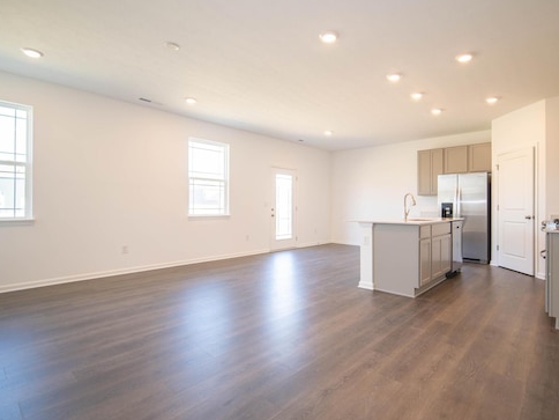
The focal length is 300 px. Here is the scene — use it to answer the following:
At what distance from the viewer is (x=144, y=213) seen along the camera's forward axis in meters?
5.58

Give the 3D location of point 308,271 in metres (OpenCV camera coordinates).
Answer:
(0.55, 1.06, 5.28)

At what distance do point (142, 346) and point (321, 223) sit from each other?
6.87m

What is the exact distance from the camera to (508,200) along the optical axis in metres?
5.07

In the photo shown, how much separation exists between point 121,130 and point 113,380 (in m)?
4.25

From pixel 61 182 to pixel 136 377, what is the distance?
370 cm

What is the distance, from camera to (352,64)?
3511 mm

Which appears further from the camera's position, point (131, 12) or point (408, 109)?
point (408, 109)

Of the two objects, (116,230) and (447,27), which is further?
(116,230)

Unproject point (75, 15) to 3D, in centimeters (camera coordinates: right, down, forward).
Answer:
(-183, -177, 291)

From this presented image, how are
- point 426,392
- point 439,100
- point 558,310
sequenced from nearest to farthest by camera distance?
point 426,392
point 558,310
point 439,100

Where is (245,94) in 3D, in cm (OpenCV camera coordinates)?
(-49, -178, 465)

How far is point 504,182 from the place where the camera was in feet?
17.0

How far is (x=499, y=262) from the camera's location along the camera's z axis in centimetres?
535

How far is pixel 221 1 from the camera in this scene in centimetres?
257

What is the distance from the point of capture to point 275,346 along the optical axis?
252cm

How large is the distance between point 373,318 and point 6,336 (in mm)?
3374

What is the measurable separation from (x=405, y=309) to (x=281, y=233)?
494 centimetres

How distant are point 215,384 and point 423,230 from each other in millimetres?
2978

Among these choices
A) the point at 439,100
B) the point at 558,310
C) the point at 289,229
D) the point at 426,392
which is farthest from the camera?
the point at 289,229

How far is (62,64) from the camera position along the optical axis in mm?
3963

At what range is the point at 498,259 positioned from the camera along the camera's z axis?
5.38 m

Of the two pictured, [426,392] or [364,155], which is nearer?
[426,392]
